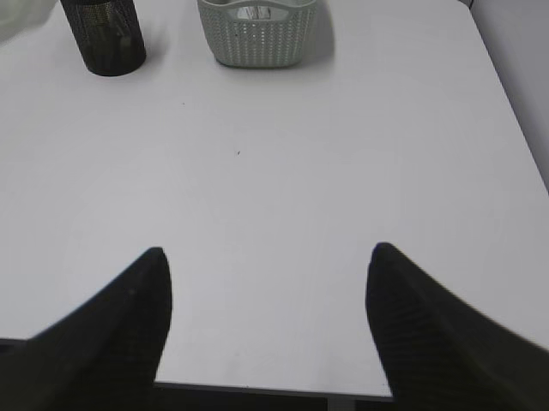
Tell me how far the end effector's fingertips are from the basket at pixel x=268, y=38. No need to be exact.
Answer:
43 cm
